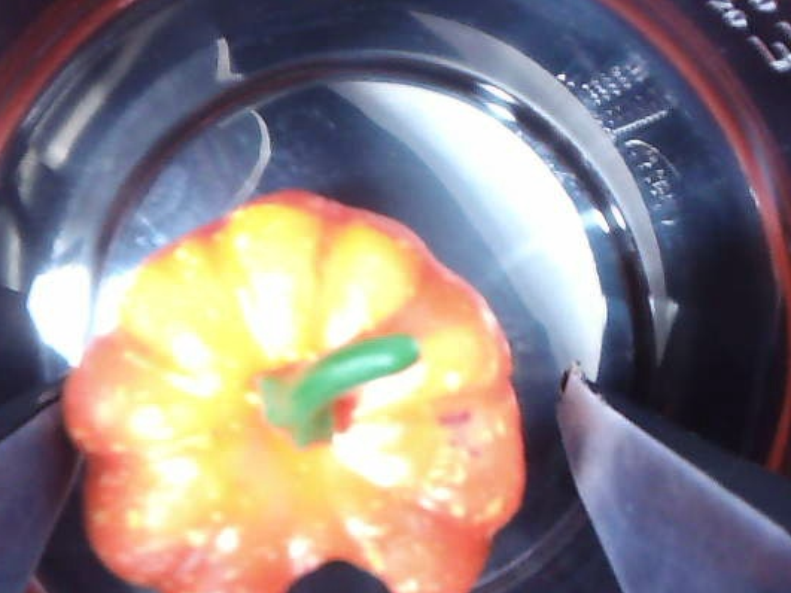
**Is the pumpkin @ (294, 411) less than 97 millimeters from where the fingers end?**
yep

